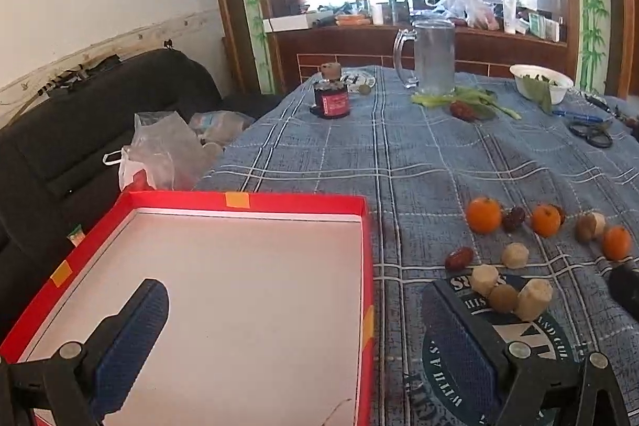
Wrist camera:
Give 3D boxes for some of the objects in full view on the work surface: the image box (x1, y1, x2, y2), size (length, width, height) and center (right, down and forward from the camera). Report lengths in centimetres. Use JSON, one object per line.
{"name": "beige cylindrical food piece", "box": [514, 278, 553, 322], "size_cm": [3.0, 2.0, 2.2], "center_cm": [15.9, 6.8, 19.7]}

